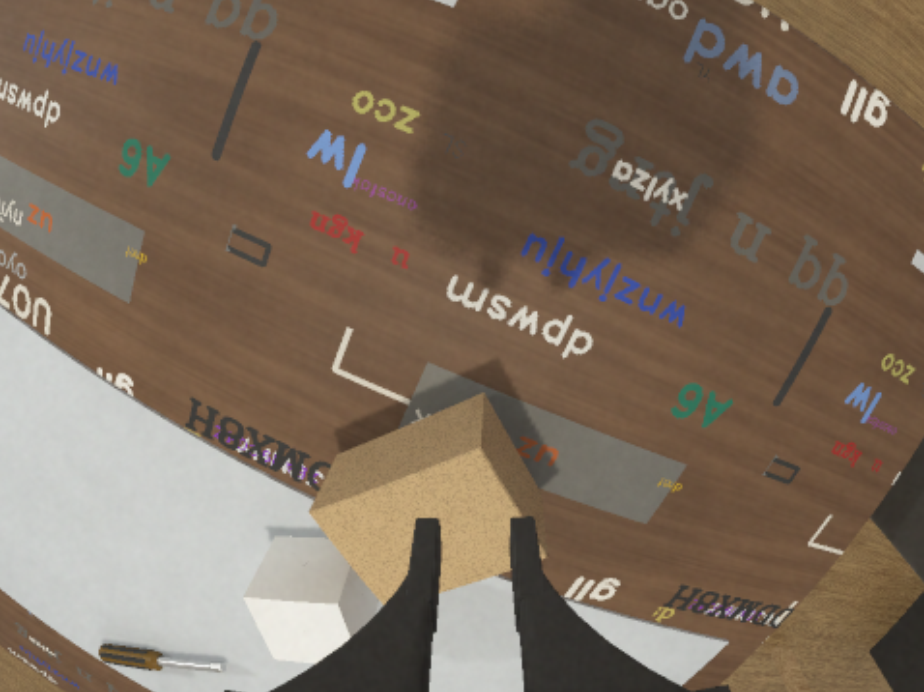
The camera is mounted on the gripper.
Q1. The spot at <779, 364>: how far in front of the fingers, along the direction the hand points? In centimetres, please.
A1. 11.2 centimetres

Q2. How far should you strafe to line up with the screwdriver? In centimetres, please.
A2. 25.1 centimetres left

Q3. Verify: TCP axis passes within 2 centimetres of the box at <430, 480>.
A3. No

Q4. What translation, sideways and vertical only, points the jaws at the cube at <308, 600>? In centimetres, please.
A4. 8.0 centimetres left and 10.6 centimetres down

